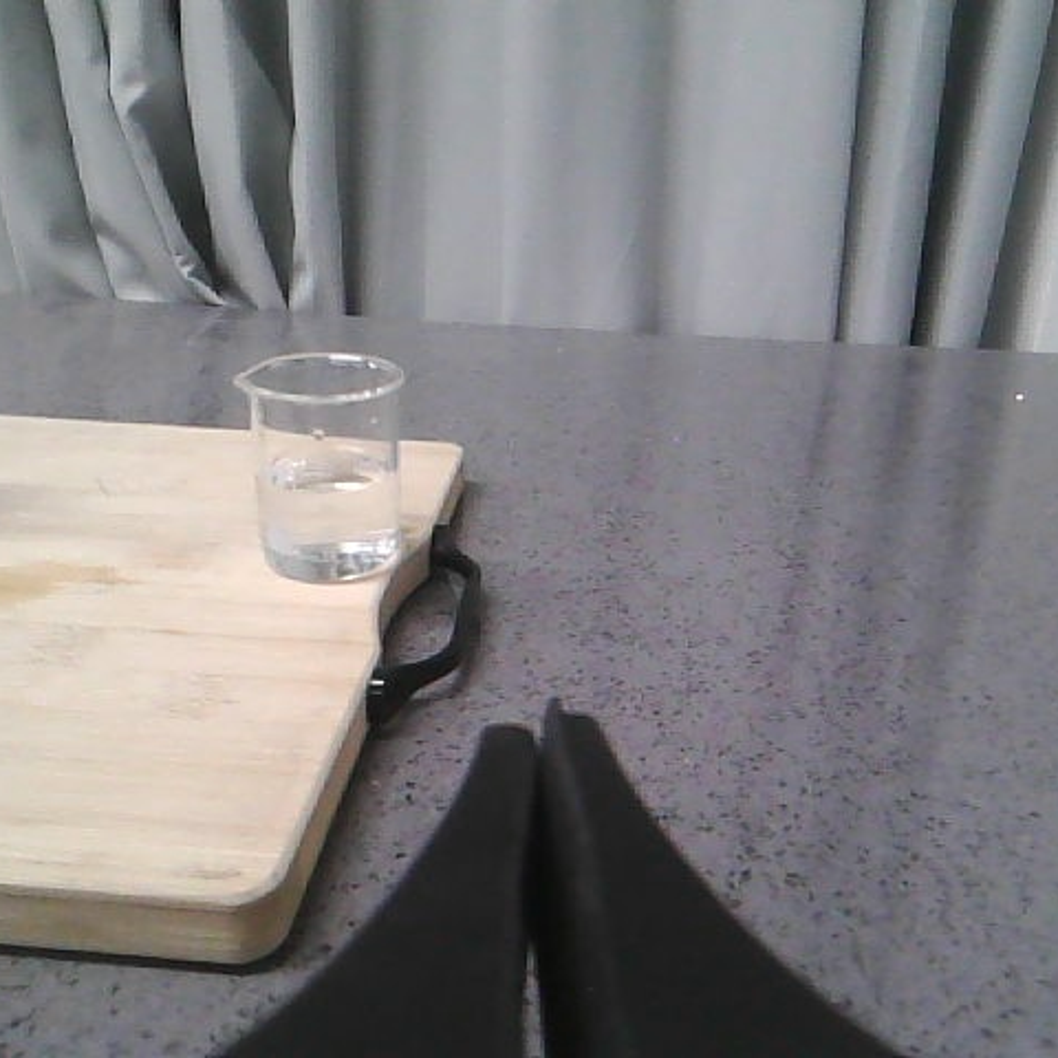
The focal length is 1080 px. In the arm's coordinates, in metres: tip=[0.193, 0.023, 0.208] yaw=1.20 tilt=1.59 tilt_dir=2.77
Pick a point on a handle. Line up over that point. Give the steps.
Handle: pixel (430, 638)
Where the gripper would land: below the picture
Error right in the picture ≈ -0.035 m
Error up in the picture ≈ 0.209 m
Picture right, in the arm's axes = (cos(yaw), sin(yaw)) = (cos(1.20), sin(1.20)) = (0.362, 0.932)
Picture up, in the arm's axes = (-sin(yaw), cos(yaw)) = (-0.932, 0.362)
Move = error right × picture right + error up × picture up = -0.035 × (0.362, 0.932) + 0.209 × (-0.932, 0.362) = (-0.207, 0.043) m
Goal = tip + move = (0.193, 0.023) + (-0.207, 0.043) = (-0.014, 0.066) m
Length of the move = √((-0.207)² + 0.043²) = 0.211 m
Lined up already (within 0.02 m)? 0.211 ≥ 0.02, so no
